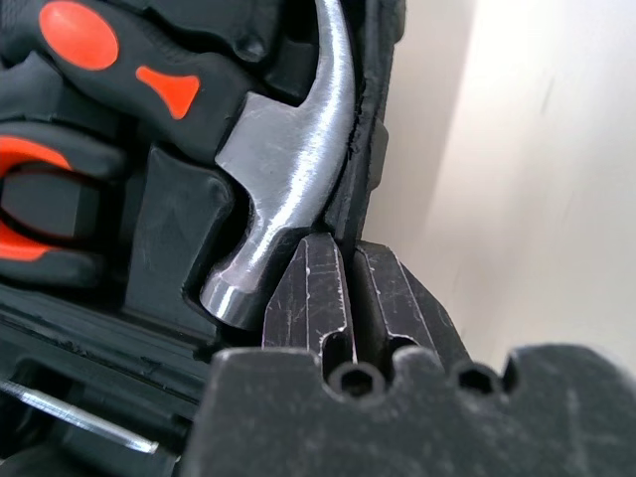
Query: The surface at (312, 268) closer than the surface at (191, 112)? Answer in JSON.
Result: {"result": true}
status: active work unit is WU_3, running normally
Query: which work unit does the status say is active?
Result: the active work unit is WU_3.
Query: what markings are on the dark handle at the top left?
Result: it has smooth orange patches set into the black grip.
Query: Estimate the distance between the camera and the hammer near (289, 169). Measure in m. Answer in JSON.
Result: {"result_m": 0.098}
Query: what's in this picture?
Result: a gripper is up close to a metal claw hammer lying in a black tool case, with an orange and black handled tool beside it and a pale surface to the right.
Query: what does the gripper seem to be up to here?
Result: reaching for a tool in the case
